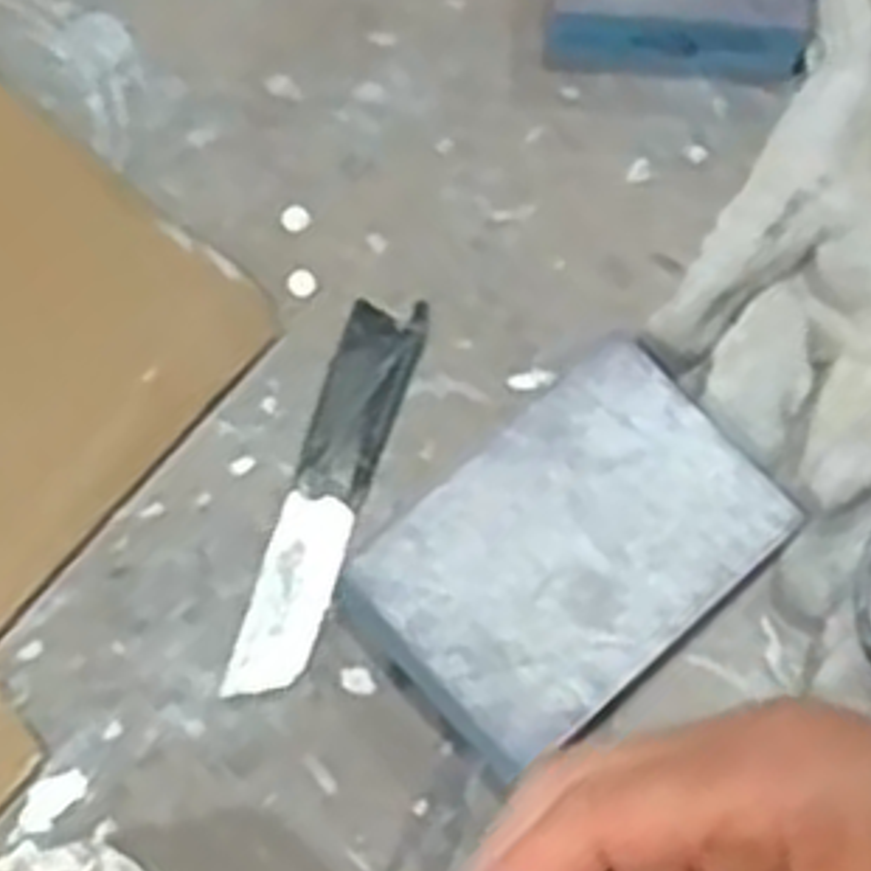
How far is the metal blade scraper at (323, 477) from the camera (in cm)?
48.3
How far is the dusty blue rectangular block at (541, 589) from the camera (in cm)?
47.0
